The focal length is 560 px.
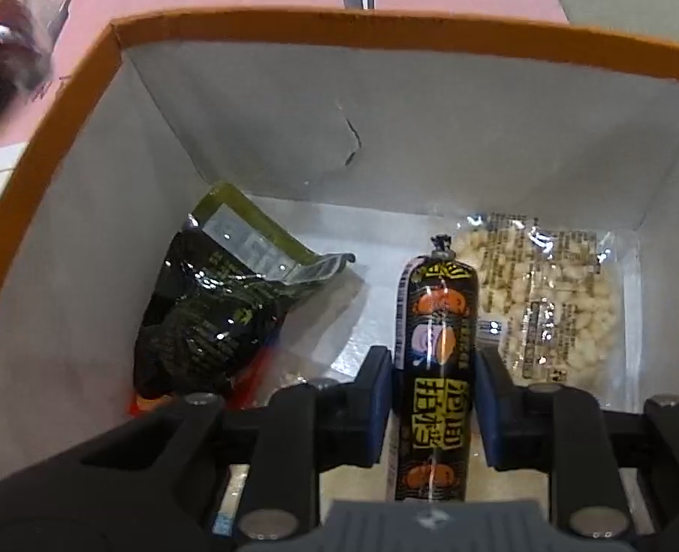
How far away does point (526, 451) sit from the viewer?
0.295 feet

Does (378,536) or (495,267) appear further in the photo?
(495,267)

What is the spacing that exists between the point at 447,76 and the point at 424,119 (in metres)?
0.02

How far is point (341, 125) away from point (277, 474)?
0.510ft

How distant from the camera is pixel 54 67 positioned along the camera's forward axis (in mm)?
363

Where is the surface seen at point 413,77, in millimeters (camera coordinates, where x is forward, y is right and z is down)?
(172, 23, -64)

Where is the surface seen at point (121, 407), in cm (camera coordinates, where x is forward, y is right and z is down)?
(21.9, -9.2, 5.5)

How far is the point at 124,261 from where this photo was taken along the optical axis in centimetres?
21.4

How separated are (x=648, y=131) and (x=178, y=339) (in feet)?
0.60

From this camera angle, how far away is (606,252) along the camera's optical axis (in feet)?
0.67

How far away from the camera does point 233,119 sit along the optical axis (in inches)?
8.48

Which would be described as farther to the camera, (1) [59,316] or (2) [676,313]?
(1) [59,316]

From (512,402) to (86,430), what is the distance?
168mm

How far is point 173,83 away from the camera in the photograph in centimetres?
20.2

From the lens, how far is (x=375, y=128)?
0.20 metres

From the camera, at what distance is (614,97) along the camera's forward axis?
15.4cm

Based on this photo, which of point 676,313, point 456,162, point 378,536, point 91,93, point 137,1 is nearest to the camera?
point 378,536
